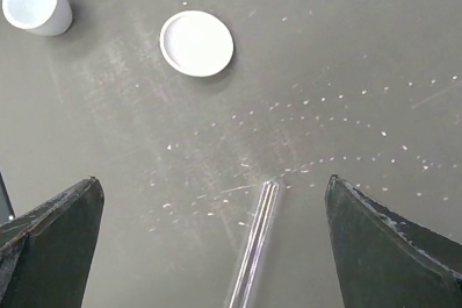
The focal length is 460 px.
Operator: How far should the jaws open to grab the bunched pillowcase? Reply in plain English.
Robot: This photo doesn't show any bunched pillowcase.
Operator: Locate the white lid with one point.
Robot: 196,42
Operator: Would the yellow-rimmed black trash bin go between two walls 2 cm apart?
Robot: I don't see the yellow-rimmed black trash bin anywhere in the frame.
